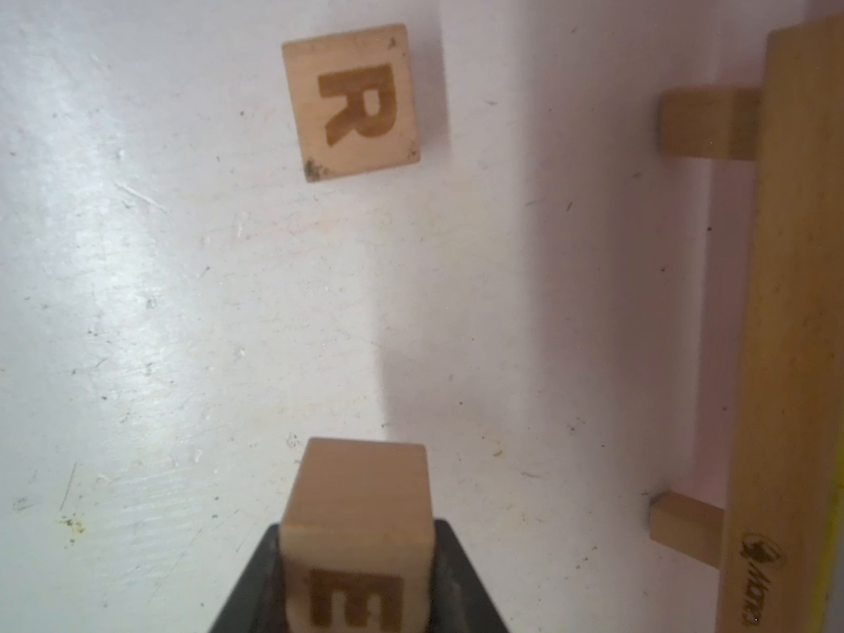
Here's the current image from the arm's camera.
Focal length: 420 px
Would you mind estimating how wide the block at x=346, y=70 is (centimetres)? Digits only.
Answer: 3
